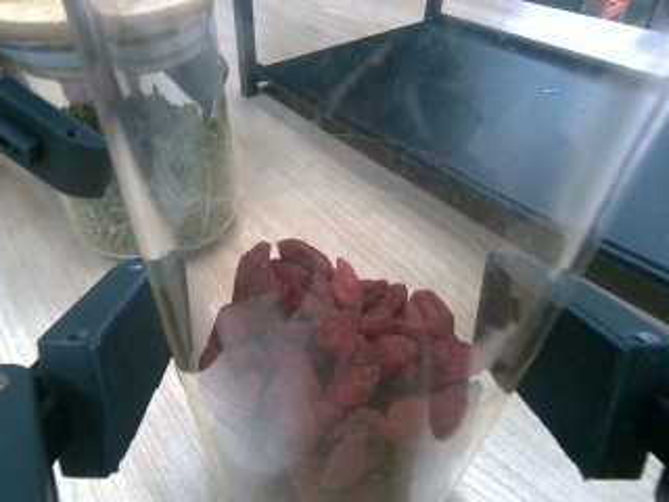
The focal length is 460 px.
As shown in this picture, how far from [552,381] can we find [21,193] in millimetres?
237

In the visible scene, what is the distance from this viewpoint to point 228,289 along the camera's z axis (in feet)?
0.170

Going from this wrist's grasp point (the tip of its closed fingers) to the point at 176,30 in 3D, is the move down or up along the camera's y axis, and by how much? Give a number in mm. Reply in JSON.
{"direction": "up", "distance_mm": 26}

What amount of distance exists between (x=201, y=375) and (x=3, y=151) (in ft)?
0.353

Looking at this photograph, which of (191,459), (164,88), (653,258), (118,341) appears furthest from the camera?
(653,258)

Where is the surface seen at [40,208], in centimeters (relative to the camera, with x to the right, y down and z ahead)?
(-13.9, -2.0, 20.2)

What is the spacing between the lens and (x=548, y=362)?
78 mm

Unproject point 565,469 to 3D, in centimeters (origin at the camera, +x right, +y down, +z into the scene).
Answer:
(6.1, 5.8, 12.7)

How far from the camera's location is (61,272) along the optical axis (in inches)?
6.72

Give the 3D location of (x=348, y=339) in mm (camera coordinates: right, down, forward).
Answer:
(1, 10, 52)

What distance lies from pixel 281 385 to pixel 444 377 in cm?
2.0

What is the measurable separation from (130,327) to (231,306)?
0.026m

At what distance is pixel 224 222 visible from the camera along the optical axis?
48 millimetres

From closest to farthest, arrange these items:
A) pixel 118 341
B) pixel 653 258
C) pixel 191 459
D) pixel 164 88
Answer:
pixel 164 88 → pixel 118 341 → pixel 191 459 → pixel 653 258

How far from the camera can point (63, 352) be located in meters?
0.057

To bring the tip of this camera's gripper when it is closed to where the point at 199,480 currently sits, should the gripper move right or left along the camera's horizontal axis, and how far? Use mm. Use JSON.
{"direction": "left", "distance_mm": 34}

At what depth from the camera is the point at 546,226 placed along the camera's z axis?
4.6cm

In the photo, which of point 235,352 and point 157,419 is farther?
point 157,419

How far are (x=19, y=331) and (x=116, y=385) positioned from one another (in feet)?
0.376

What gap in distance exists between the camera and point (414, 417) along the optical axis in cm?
5.9

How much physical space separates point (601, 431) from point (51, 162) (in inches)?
5.65

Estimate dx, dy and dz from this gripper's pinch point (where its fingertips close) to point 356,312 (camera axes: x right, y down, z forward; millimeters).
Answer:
(4, 0, -62)

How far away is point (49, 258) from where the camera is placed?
0.581 feet

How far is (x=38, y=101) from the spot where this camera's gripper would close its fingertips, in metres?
0.098

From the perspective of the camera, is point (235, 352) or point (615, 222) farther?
point (615, 222)

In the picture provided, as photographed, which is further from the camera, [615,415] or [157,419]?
[157,419]

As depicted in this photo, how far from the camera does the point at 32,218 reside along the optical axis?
0.196m
